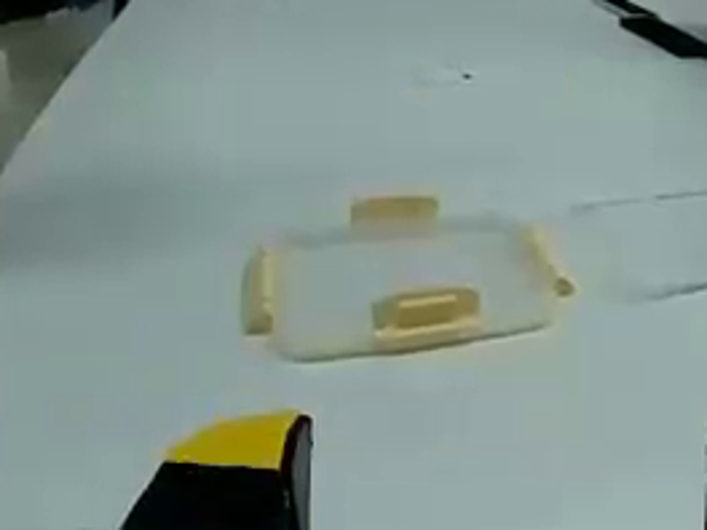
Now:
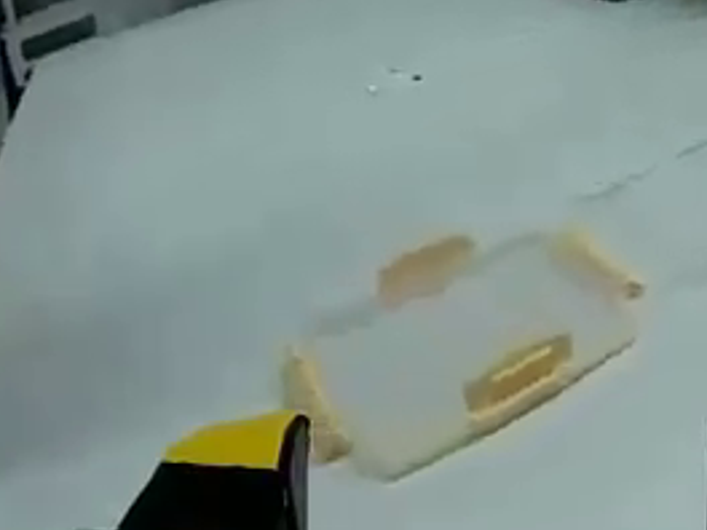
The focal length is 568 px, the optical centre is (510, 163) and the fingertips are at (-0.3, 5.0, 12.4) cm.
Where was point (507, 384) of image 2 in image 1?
[411, 315]
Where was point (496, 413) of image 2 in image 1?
[398, 338]
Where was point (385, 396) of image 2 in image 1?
[316, 302]
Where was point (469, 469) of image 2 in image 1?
[357, 374]
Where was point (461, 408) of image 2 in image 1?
[369, 323]
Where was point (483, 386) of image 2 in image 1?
[389, 309]
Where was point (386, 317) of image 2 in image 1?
[350, 247]
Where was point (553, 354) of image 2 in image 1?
[457, 304]
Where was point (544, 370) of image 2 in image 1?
[448, 316]
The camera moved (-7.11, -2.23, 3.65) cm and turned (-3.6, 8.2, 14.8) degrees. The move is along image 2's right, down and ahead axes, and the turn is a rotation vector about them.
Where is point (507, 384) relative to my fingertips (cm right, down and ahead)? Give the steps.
Match in image 1: (411, 315)
Lens distortion: small
With the camera's turn undone = (411, 315) rotated by (3.6, -8.2, -14.8) degrees = (367, 313)
Parallax in x = 367 − 507 = -140 px
Pixels from centre = 367 − 510 = -143 px
Depth = (focal length × move right − pixels from centre × move ahead) ÷ parallax = (568 × (-7.11) − (-143) × 3.65) ÷ (-140) = (-4038.48 − (-521.95)) ÷ (-140) = -3516.53 ÷ (-140) = 25.1 cm
Right of the camera ≈ -0.2 cm
Down from the camera ≈ 10.3 cm
Offset = (right, down, depth) − fingertips = (-0.2, 10.3, 25.1) − (-0.3, 5.0, 12.4) = (0.1, 5.3, 12.7) cm
If I closed now, would that point be between the fingertips? no
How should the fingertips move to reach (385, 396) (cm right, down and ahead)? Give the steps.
Match in image 1: (316, 302)
Lens distortion: large, but it mostly cancels out here
With the camera's turn undone = (316, 302) rotated by (3.6, -8.2, -14.8) degrees = (265, 329)
Parallax in x = 265 − 385 = -120 px
Pixels from centre = 265 − 510 = -245 px
Depth = (focal length × move right − pixels from centre × move ahead) ÷ parallax = (568 × (-7.11) − (-245) × 3.65) ÷ (-120) = (-4038.48 − (-894.25)) ÷ (-120) = -3144.23 ÷ (-120) = 26.2 cm
Right of the camera ≈ -6.3 cm
Down from the camera ≈ 11.7 cm
Offset = (right, down, depth) − fingertips = (-6.3, 11.7, 26.2) − (-0.3, 5.0, 12.4) = (-6.0, 6.7, 13.8) cm
If I closed now, would that point be between the fingertips? no
